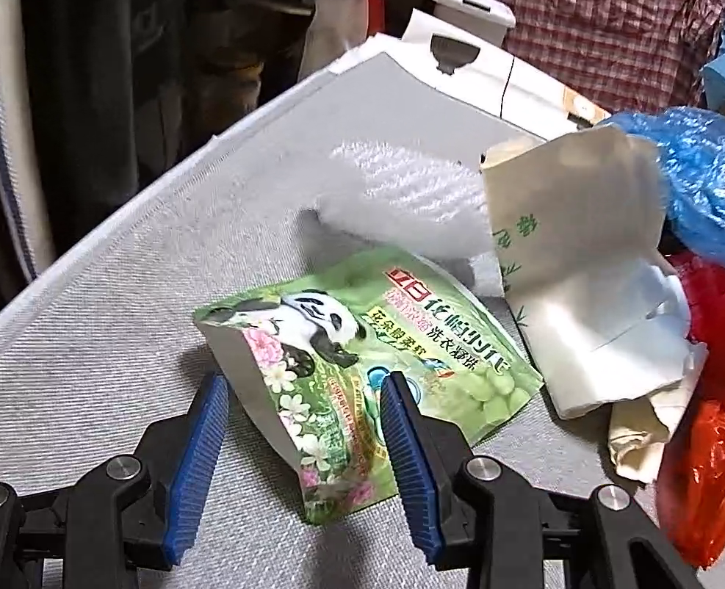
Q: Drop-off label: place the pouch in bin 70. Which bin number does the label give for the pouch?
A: Bin 70
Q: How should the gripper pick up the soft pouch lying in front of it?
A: Close the jaws gently around the pouch so that it isn't crushed or punctured.
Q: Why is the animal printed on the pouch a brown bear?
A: It isn't a brown bear; the animal on the pouch is a black and white panda.
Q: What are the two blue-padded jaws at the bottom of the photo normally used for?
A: Gripping and holding objects
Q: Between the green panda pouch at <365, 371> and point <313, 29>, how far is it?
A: 0.528 m.
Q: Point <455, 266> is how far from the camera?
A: 0.223 m.
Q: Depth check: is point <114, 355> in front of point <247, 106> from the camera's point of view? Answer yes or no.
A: Yes.
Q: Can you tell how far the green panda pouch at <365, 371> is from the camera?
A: 0.146 m.
